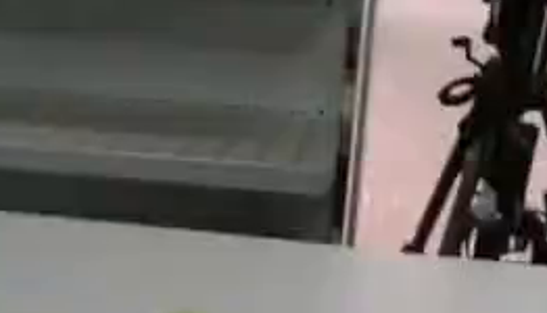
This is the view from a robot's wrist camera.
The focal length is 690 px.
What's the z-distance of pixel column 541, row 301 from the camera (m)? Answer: Approximately 0.471 m
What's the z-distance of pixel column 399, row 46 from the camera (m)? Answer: Approximately 1.306 m
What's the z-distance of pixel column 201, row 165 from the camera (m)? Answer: Approximately 1.026 m
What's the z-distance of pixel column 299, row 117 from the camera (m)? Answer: Approximately 1.320 m
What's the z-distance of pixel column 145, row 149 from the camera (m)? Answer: Approximately 1.077 m
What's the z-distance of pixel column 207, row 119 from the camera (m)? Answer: Approximately 1.266 m
